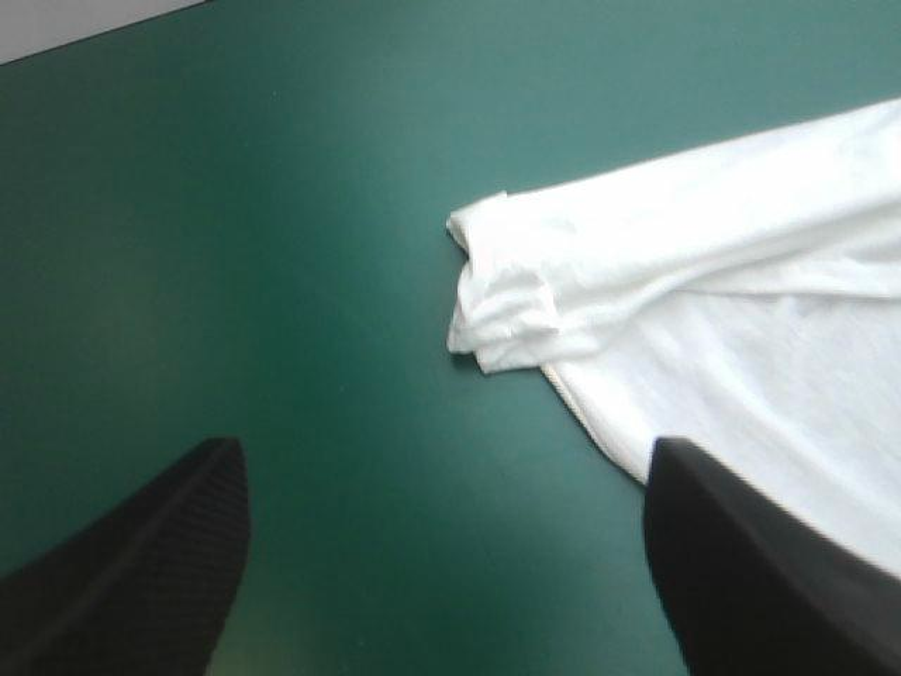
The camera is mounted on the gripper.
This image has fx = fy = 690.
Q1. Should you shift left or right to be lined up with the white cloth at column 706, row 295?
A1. right

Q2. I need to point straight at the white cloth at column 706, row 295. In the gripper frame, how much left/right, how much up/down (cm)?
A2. right 14.1 centimeters / down 5.7 centimeters

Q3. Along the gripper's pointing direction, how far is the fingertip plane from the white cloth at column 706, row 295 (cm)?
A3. 25.1 centimeters

